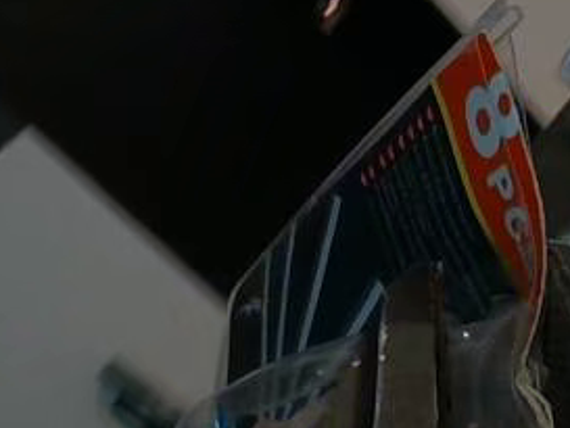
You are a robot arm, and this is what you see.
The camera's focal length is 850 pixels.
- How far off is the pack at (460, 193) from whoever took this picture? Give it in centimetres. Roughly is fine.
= 12
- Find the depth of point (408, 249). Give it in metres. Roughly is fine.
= 0.13
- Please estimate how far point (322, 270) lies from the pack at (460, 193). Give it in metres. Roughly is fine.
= 0.03
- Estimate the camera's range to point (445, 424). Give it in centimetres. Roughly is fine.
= 8
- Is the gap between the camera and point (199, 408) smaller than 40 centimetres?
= yes
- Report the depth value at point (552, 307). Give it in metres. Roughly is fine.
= 0.10
